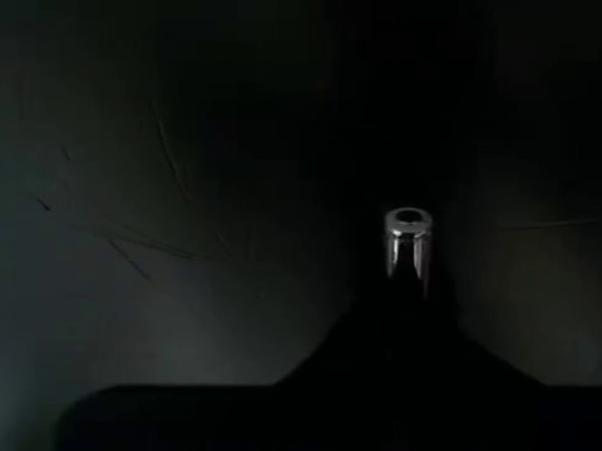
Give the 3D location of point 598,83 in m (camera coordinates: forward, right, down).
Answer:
(0.067, 0.053, -0.025)

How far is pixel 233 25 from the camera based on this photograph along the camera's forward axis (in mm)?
74

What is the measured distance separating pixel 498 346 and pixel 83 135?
10.6 centimetres

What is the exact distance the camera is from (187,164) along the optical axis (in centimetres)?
9.0

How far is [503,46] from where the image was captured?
0.07m

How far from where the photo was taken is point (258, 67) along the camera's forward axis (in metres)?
0.08

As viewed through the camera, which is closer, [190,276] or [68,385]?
[190,276]

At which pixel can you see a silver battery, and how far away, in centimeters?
[410,246], 7.9 centimeters

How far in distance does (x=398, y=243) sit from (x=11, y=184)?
87mm

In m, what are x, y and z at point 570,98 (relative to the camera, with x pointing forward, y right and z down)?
(0.069, 0.049, -0.023)

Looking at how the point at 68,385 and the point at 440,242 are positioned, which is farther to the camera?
the point at 68,385

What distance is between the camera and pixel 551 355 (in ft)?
0.31

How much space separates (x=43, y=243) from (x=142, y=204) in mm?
31

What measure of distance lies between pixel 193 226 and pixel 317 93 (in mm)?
40

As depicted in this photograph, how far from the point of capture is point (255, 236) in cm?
9.1

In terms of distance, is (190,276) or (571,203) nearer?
(571,203)

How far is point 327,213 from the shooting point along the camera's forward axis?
0.279 feet

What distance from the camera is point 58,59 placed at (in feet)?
0.26
